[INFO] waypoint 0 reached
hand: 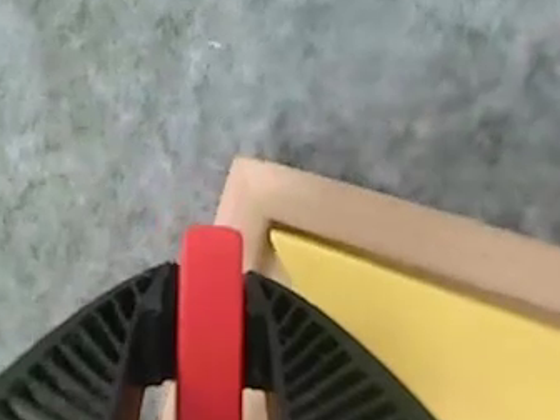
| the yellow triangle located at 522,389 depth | 5.7 in |
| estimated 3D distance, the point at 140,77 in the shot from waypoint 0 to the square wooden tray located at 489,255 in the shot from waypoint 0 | 3.7 in |
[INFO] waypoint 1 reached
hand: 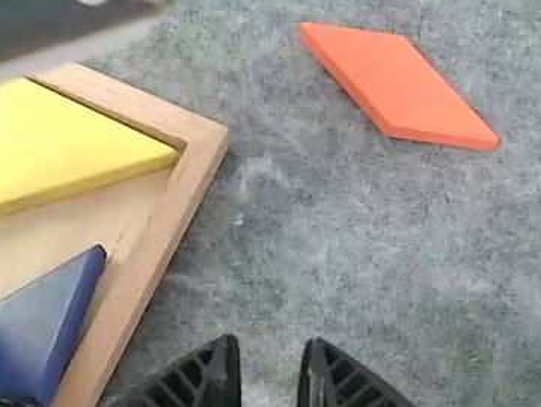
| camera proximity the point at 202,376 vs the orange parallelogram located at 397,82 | The point at 202,376 |
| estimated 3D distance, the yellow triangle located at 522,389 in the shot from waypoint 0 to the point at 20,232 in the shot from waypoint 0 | 4.8 in |
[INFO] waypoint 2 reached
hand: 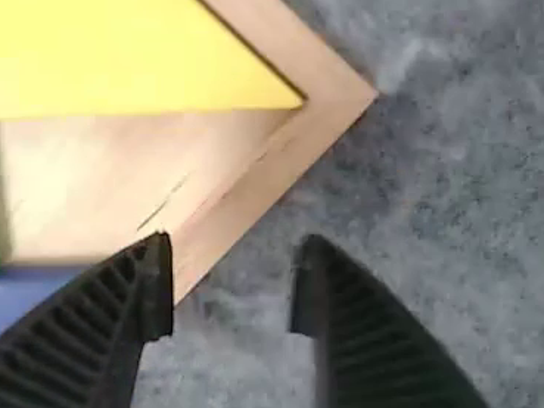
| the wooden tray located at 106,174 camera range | 5.8 in |
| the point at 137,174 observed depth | 5.8 in |
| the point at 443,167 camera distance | 6.2 in |
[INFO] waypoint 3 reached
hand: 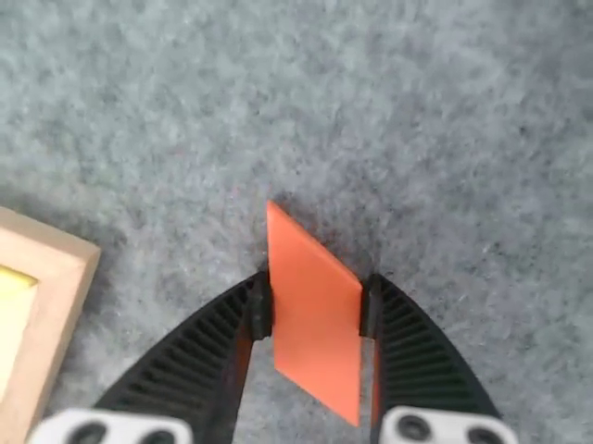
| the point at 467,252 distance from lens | 4.9 in |
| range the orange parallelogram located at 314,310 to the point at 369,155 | 1.8 in |
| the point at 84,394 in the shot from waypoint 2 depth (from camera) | 3.5 in |
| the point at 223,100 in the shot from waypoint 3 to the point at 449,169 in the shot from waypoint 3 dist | 2.5 in |
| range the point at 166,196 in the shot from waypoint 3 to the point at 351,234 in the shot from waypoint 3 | 2.1 in |
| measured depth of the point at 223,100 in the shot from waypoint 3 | 4.2 in |
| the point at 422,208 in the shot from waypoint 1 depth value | 8.5 in |
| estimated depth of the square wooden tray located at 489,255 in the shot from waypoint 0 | 5.7 in |
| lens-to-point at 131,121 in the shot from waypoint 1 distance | 8.5 in |
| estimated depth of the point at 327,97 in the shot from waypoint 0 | 6.4 in |
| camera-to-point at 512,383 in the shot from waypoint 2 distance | 6.8 in |
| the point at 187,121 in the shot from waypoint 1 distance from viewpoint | 8.5 in |
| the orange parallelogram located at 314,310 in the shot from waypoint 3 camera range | 4.6 in |
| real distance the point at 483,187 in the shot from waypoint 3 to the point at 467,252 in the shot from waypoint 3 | 0.8 in |
